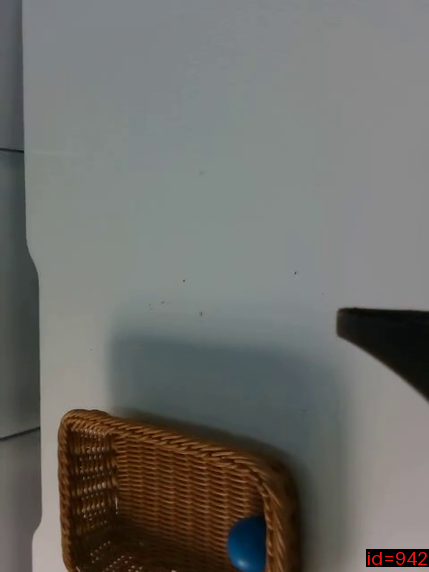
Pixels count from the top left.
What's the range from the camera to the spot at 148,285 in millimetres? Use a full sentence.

In this image, the depth of the spot at 148,285 is roughly 578 mm.

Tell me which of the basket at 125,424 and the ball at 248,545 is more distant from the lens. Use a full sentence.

Given the basket at 125,424 and the ball at 248,545, the farther one from the lens is the basket.

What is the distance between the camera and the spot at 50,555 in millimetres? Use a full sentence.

The spot at 50,555 is at a depth of 766 mm.

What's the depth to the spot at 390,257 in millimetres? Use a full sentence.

Seen from the camera, the spot at 390,257 lies at a depth of 396 mm.

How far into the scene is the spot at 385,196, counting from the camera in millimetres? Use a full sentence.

The spot at 385,196 appears at a camera distance of 394 mm.

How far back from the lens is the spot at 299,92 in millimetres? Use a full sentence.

From the lens, the spot at 299,92 is about 434 mm away.

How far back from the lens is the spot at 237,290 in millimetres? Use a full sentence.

The range from the camera to the spot at 237,290 is 496 mm.

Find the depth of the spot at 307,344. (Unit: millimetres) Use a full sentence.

The distance from the camera to the spot at 307,344 is 451 mm.

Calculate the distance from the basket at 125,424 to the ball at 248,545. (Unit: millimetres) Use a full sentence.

In the real scene, the basket at 125,424 and the ball at 248,545 are separated by 160 mm, point to point.

